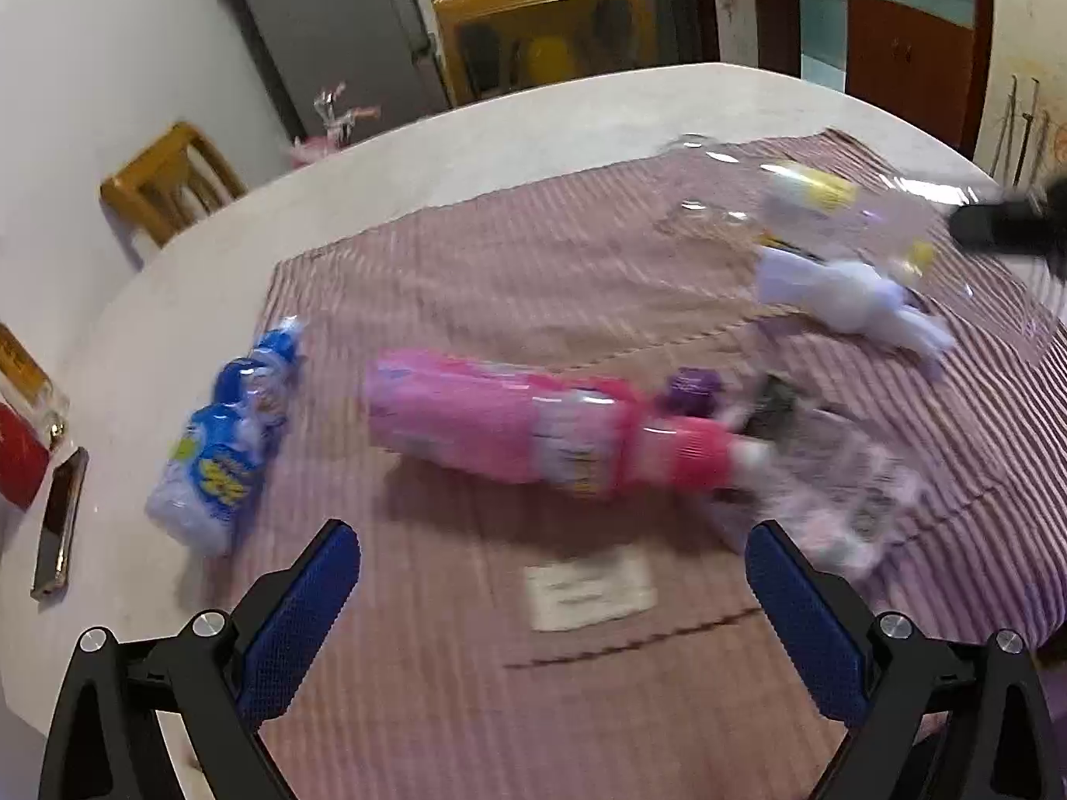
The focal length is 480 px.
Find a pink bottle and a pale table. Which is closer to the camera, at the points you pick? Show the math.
Pink bottle: pixel (522, 434), depth: about 19.0 cm
Pale table: pixel (188, 283), depth: about 49.0 cm
Compare the depths: 19.0 < 49.0
Answer: pink bottle
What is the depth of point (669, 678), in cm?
15.5
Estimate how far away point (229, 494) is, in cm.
21.8
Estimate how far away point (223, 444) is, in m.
0.221
